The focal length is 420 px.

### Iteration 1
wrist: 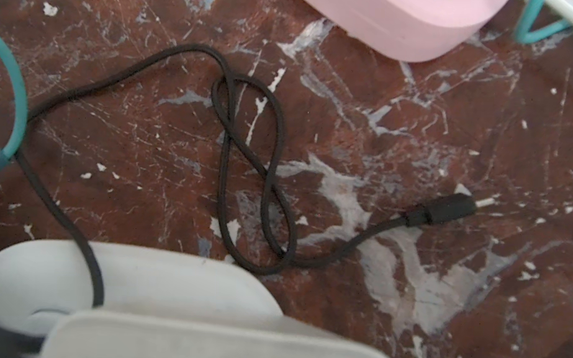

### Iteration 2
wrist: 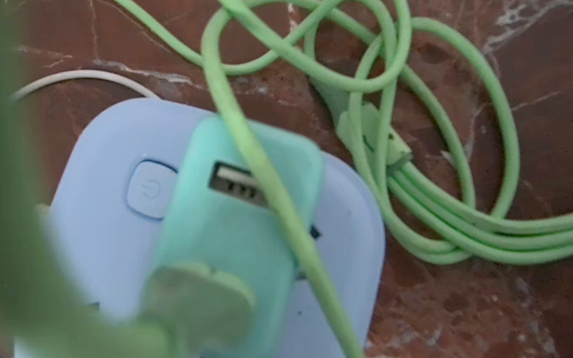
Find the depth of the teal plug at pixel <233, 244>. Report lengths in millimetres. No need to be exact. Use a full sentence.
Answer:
From the viewpoint of this photo, the teal plug at pixel <233, 244> is 74mm away.
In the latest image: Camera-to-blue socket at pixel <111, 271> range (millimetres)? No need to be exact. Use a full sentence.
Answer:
The blue socket at pixel <111, 271> sits 120mm from the camera.

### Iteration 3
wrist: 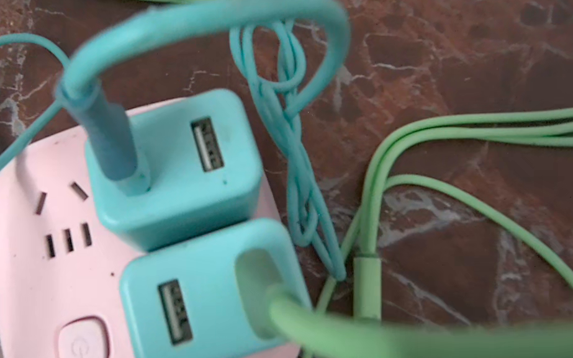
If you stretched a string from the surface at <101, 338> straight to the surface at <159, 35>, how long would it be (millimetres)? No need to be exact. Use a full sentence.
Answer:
A straight line from the surface at <101, 338> to the surface at <159, 35> would be 111mm long.
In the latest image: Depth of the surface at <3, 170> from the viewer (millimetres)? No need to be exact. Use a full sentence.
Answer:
The scene depth at the surface at <3, 170> is 131mm.
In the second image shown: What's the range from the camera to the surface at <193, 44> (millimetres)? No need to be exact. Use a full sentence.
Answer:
Looking through the camera, the surface at <193, 44> is about 157mm away.
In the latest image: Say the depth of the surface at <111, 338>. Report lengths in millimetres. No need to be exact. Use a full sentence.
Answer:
Measured from the camera, the surface at <111, 338> is 128mm away.
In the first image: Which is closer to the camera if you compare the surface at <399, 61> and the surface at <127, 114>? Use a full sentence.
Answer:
Measured from the camera, the closer of the surface at <399, 61> and the surface at <127, 114> is the surface at <127, 114>.
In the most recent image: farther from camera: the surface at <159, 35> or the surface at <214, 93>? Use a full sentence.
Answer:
Given the surface at <159, 35> and the surface at <214, 93>, the farther one from the lens is the surface at <214, 93>.
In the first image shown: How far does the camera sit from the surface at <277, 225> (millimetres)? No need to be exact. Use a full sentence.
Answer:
The range from the camera to the surface at <277, 225> is 157mm.
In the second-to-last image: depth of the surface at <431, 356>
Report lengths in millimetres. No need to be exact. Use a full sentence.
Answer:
Relative to the camera, the surface at <431, 356> sits at a depth of 151mm.
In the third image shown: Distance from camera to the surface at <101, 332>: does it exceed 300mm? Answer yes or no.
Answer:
No
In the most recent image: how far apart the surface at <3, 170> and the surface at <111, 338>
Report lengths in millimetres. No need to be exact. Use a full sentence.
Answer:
The surface at <3, 170> and the surface at <111, 338> are 67mm apart.
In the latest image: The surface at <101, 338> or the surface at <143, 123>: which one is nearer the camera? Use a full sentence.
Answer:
Looking at the surface at <101, 338> and the surface at <143, 123>, the camera sits closer to the surface at <143, 123>.
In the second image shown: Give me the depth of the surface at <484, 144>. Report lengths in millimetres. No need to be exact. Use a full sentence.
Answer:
Along the camera's viewing axis, the surface at <484, 144> is 155mm out.
